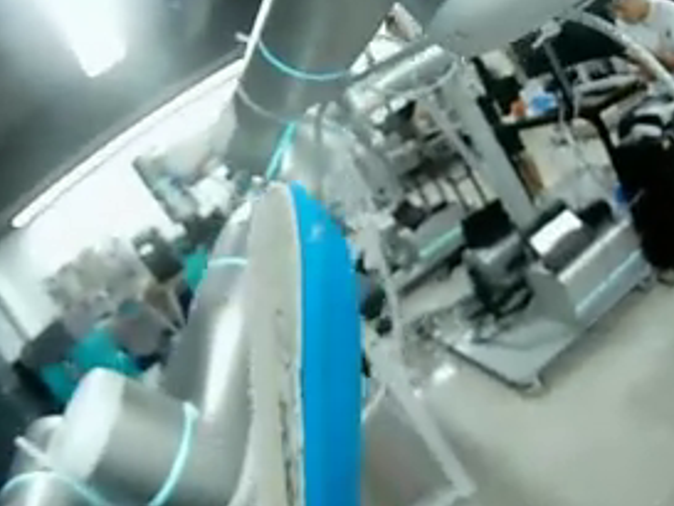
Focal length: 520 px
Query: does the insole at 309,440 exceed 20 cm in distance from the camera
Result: no
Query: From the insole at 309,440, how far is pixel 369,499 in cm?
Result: 173 cm
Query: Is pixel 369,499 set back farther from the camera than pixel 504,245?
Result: no
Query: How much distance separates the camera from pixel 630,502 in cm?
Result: 106 cm
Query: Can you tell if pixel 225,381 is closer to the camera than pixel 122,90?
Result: yes
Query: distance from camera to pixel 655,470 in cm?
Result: 110 cm
